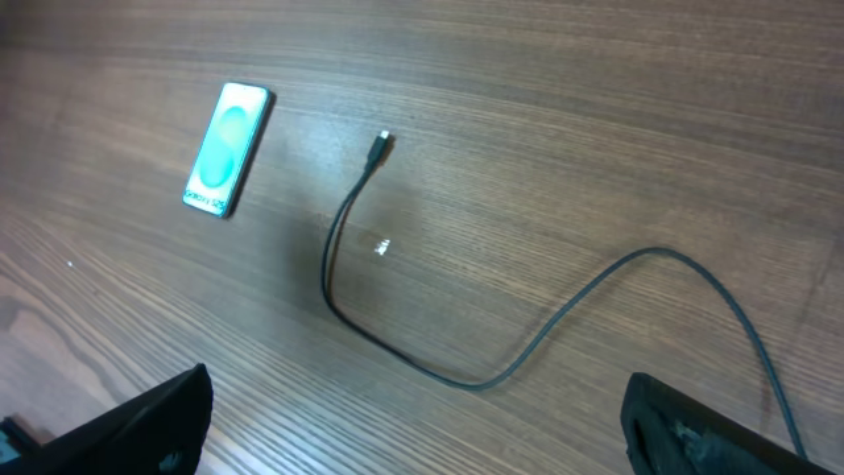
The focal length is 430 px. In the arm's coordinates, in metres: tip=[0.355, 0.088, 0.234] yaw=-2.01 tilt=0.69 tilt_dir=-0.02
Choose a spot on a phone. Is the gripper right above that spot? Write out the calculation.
Phone: pixel (230, 143)
Where the gripper would land: (523, 343)
Offset right in the picture ≈ -0.298 m
Offset up in the picture ≈ 0.200 m
Picture right, in the arm's axes = (cos(yaw), sin(yaw)) = (cos(-2.01), sin(-2.01)) = (-0.425, -0.905)
Picture up, in the arm's axes = (-sin(yaw), cos(yaw)) = (0.905, -0.425)
Move = offset right × picture right + offset up × picture up = -0.298 × (-0.425, -0.905) + 0.200 × (0.905, -0.425) = (0.308, 0.185) m
Goal = tip + move = (0.355, 0.088) + (0.308, 0.185) = (0.663, 0.273) m
Length of the move = √(0.308² + 0.185²) = 0.359 m
Lined up (within 0.02 m)? 0.359 ≥ 0.02, so no
